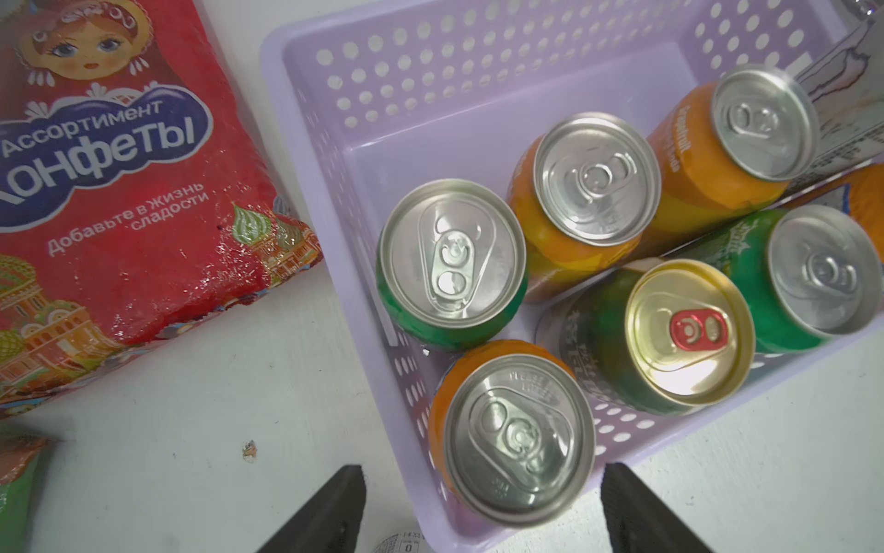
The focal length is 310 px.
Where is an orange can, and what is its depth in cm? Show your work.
Position in the image: (511, 429)
Endpoints: (440, 471), (585, 396)
Span in the image = √((585 - 440)² + (471 - 396)²) = 163 px
Actual span ≈ 5.8 cm
Distance = focal length · actual span / span in the image = 310 · 5.8 / 163 = 11.0 cm
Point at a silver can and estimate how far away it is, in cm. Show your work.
Position in the image: (765, 123)
Endpoints: (738, 67), (793, 178)
Span in the image = √((793 - 738)² + (178 - 67)²) = 124 px
Actual span ≈ 5.6 cm
Distance = focal length · actual span / span in the image = 310 · 5.6 / 124 = 14.0 cm
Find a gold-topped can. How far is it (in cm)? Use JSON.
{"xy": [655, 335], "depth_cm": 12.8}
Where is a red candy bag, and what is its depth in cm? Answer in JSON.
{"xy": [148, 233], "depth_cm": 17.2}
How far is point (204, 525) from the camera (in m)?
0.196
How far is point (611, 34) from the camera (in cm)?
24.7
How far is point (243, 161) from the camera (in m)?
0.188
